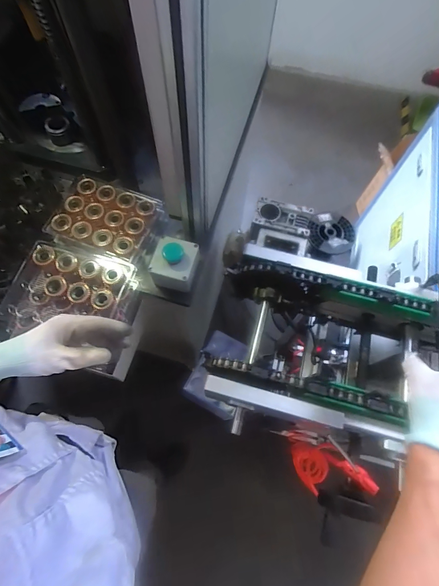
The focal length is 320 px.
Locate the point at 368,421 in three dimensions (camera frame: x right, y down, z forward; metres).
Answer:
(0.242, 0.209, 0.528)

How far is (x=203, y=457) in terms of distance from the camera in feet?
3.626

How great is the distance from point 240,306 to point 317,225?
1.630 ft

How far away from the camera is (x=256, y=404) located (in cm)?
54.2

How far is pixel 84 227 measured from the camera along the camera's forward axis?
0.629 meters

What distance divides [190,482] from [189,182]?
0.953 m

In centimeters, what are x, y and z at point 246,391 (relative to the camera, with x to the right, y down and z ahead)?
(4.5, 16.4, 54.1)

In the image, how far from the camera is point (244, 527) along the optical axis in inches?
37.59

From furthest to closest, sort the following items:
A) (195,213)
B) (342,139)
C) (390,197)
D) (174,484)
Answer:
(342,139), (390,197), (174,484), (195,213)

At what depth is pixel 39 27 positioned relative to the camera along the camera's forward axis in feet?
1.577

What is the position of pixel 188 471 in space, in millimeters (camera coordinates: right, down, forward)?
(-104, 596, 1086)

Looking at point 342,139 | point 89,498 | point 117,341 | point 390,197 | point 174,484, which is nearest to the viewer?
point 89,498

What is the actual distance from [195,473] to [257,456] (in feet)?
0.710

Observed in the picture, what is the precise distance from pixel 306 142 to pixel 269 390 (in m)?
1.990

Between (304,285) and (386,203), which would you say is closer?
(304,285)

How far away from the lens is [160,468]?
1.092 meters

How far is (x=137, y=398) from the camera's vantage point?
1167 mm

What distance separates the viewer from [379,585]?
26.5cm

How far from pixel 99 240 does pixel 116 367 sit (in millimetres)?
244

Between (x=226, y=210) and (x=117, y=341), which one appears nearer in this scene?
(x=117, y=341)

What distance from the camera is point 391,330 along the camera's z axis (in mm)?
684

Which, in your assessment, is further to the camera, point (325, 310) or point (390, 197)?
point (390, 197)

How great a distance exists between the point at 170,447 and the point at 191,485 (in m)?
0.137
